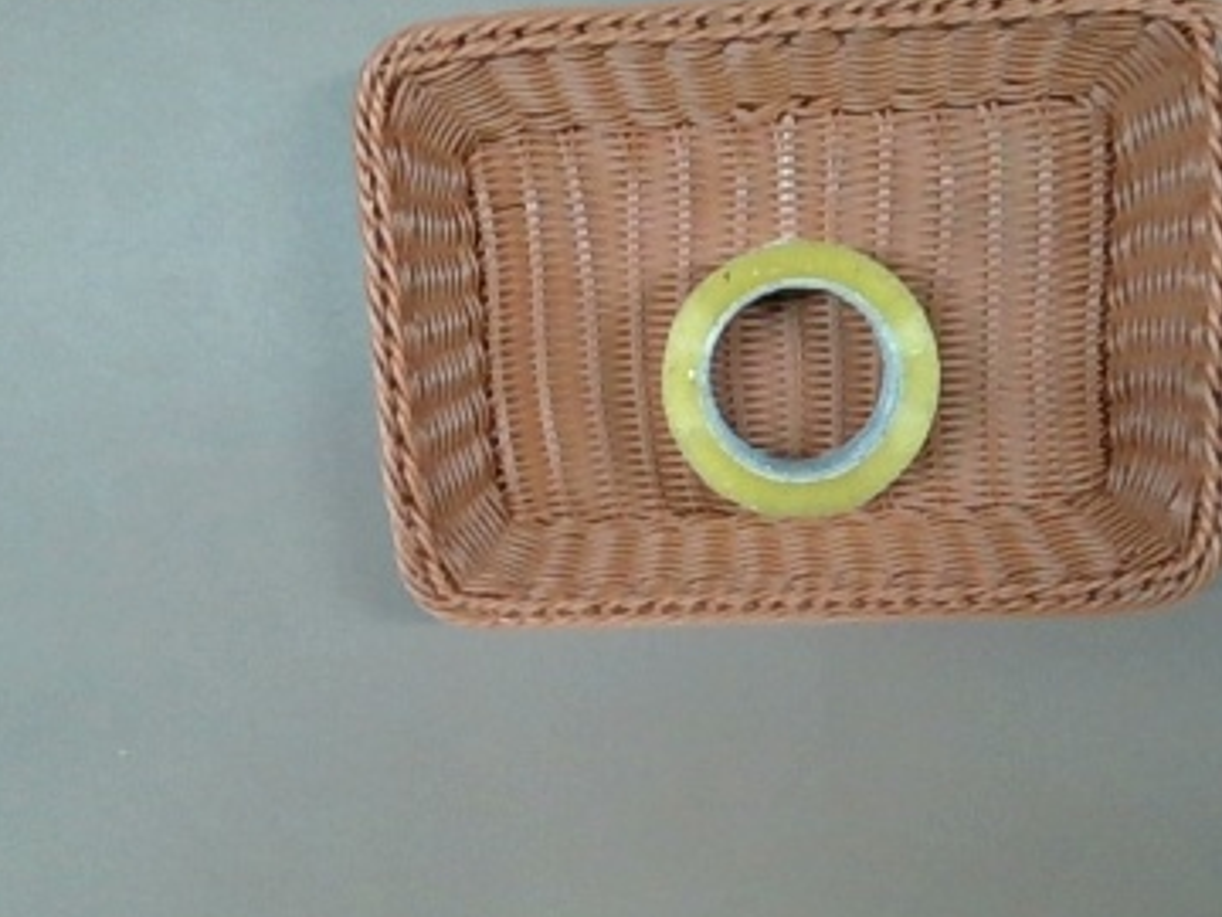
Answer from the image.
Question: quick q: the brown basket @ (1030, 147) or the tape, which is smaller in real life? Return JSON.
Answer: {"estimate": "tape"}

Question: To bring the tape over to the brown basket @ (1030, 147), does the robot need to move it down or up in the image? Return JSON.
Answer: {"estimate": "up"}

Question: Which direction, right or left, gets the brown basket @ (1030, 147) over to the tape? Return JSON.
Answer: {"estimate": "left"}

